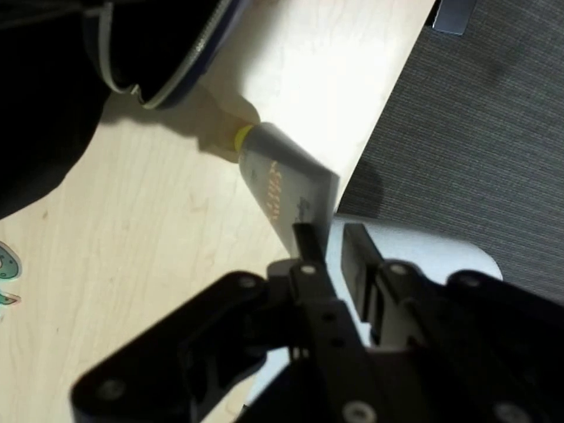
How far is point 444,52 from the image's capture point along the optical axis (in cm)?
104.2

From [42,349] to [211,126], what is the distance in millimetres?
209

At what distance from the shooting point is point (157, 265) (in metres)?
0.30

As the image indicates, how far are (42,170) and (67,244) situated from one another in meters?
0.09

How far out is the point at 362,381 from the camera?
7.7 centimetres

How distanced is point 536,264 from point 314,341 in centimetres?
154.7

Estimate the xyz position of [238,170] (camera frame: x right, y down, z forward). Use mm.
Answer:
(-28, -26, 276)

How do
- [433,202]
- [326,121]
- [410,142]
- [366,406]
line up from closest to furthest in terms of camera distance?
1. [366,406]
2. [326,121]
3. [410,142]
4. [433,202]

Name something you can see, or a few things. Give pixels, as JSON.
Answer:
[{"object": "tube", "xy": [278, 183]}]

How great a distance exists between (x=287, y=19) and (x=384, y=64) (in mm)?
66

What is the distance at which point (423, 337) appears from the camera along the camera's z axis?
3.79 inches

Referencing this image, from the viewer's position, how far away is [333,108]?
27.2cm

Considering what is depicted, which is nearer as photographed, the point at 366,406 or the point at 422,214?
the point at 366,406

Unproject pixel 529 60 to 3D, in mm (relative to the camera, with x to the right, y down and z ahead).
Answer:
(599, -368, 1090)

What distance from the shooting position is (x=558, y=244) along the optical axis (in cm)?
138.9

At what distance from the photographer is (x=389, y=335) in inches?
4.94

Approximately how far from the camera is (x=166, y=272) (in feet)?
0.98

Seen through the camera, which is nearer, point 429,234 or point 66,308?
point 66,308
